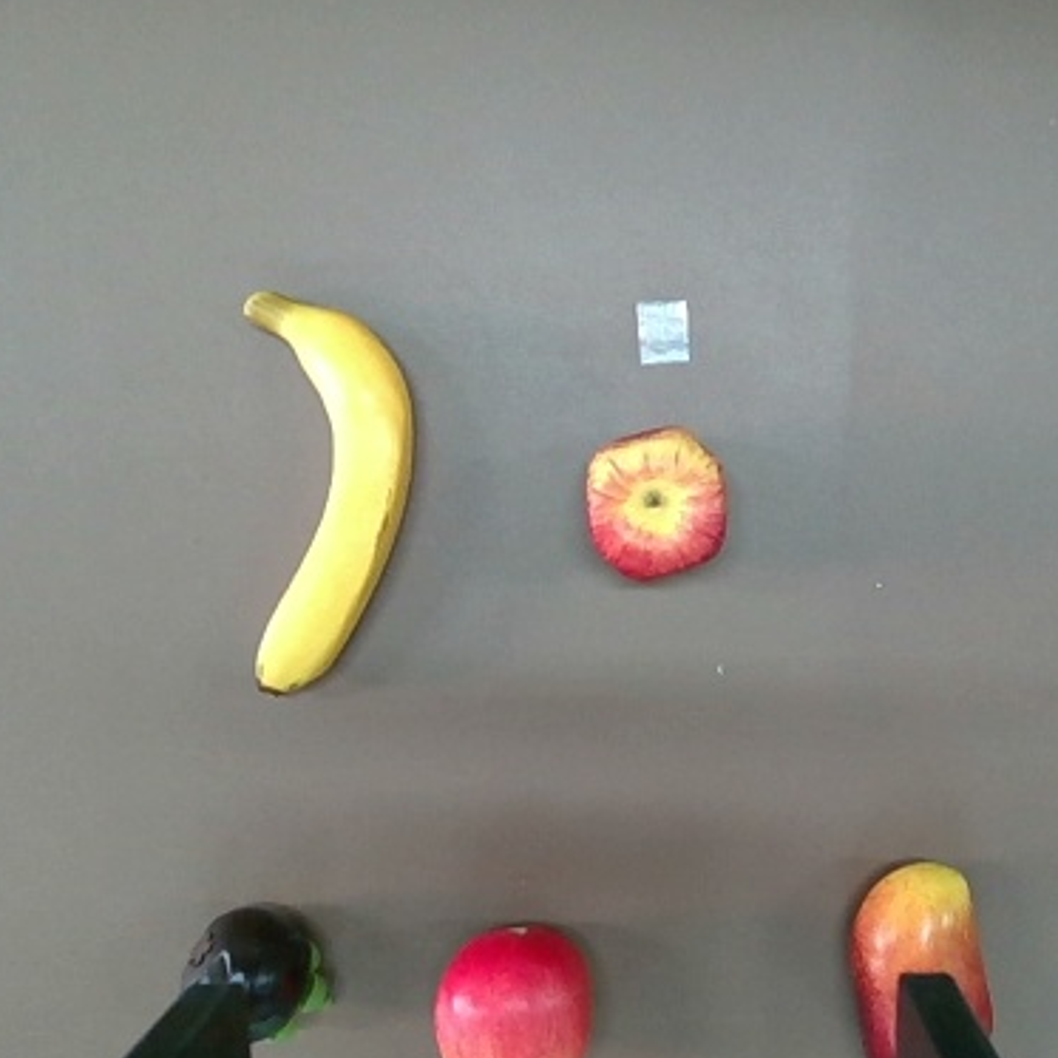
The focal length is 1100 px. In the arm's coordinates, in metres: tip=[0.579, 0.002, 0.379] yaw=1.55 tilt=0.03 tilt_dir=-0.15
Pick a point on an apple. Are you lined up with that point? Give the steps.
Apple: at (656, 506)
Going straight down, the gripper lands at: (632, 623)
Gap right in the picture ≈ 0.013 m
Gap up in the picture ≈ 0.060 m
Picture right, in the arm's axes = (cos(yaw), sin(yaw)) = (cos(1.55), sin(1.55)) = (0.021, 1.000)
Picture up, in the arm's axes = (-sin(yaw), cos(yaw)) = (-1.000, 0.021)
Move = gap right × picture right + gap up × picture up = 0.013 × (0.021, 1.000) + 0.060 × (-1.000, 0.021) = (-0.060, 0.014) m
Target = tip + move = (0.579, 0.002) + (-0.060, 0.014) = (0.519, 0.016) m
Length of the move = √((-0.060)² + 0.014²) = 0.062 m
Lined up (within 0.02 m)? 0.062 ≥ 0.02, so no
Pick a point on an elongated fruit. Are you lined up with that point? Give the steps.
Elongated fruit: at (361, 384)
Going straight down, the gripper lands at: (632, 623)
Gap right in the picture ≈ -0.121 m
Gap up in the picture ≈ 0.118 m
Picture right, in the arm's axes = (cos(yaw), sin(yaw)) = (cos(1.55), sin(1.55)) = (0.021, 1.000)
Picture up, in the arm's axes = (-sin(yaw), cos(yaw)) = (-1.000, 0.021)
Move = gap right × picture right + gap up × picture up = -0.121 × (0.021, 1.000) + 0.118 × (-1.000, 0.021) = (-0.121, -0.119) m
Target = tip + move = (0.579, 0.002) + (-0.121, -0.119) = (0.458, -0.117) m
Length of the move = √((-0.121)² + (-0.119)²) = 0.170 m
Lined up (within 0.02 m)? 0.170 ≥ 0.02, so no
